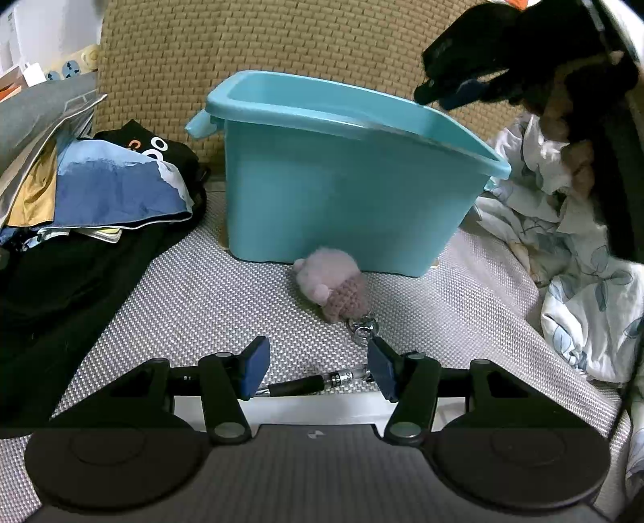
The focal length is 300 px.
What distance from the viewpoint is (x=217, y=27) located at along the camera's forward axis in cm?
29.9

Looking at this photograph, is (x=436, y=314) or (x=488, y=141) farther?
(x=488, y=141)

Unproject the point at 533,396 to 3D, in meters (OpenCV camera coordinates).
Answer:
(0.059, 0.035, 0.062)

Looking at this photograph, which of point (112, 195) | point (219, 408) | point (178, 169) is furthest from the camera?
point (178, 169)

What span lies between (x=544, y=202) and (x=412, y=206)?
0.243m

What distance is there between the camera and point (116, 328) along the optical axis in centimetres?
19.5

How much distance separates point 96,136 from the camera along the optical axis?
282 millimetres

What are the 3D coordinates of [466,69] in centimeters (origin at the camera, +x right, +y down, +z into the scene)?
(9.5, -12.8, 14.4)

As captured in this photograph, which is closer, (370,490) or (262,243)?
(370,490)

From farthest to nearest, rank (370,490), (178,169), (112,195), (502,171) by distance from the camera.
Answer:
(178,169), (112,195), (502,171), (370,490)

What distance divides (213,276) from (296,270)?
3.02 inches

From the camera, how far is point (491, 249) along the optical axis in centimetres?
38.3

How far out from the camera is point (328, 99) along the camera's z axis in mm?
312

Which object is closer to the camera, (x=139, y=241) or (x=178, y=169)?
(x=139, y=241)

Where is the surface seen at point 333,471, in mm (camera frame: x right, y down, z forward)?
(3, 39, 48)

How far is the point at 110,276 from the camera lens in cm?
20.7

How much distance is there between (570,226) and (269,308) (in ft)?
1.234

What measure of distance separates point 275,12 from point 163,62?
17.4cm

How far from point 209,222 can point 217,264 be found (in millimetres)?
72

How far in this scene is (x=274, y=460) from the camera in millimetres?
51

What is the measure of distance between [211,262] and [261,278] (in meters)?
0.052

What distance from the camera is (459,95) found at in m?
0.189

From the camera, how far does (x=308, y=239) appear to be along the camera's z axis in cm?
26.7
